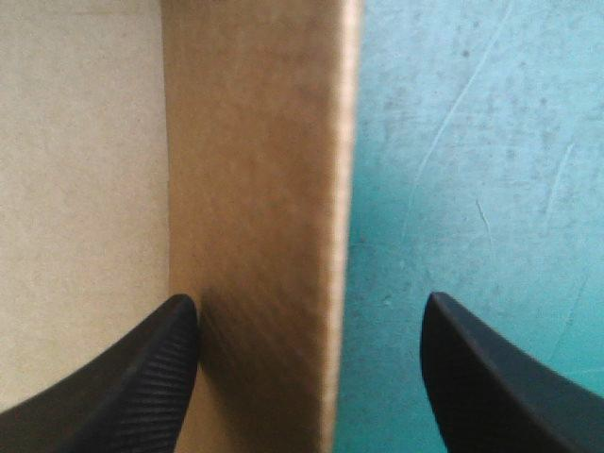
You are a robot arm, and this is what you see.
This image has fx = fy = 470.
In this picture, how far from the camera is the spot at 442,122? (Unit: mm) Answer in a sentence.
The spot at 442,122 has a depth from the camera of 162mm.
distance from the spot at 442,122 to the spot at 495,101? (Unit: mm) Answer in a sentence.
The straight-line distance between the spot at 442,122 and the spot at 495,101 is 19mm.
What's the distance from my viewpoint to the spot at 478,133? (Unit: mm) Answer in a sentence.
The distance from the camera to the spot at 478,133 is 162mm.
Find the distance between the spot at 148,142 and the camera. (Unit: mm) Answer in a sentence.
From where the picture was taken, the spot at 148,142 is about 168mm away.
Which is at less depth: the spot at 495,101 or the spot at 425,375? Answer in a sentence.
In the comparison between the spot at 495,101 and the spot at 425,375, the closer to the camera is the spot at 425,375.
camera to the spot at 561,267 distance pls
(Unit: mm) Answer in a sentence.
As far as I can tell, the spot at 561,267 is 172mm from the camera.
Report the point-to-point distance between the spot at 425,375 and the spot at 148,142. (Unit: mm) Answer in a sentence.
Between the spot at 425,375 and the spot at 148,142, the distance is 119mm.
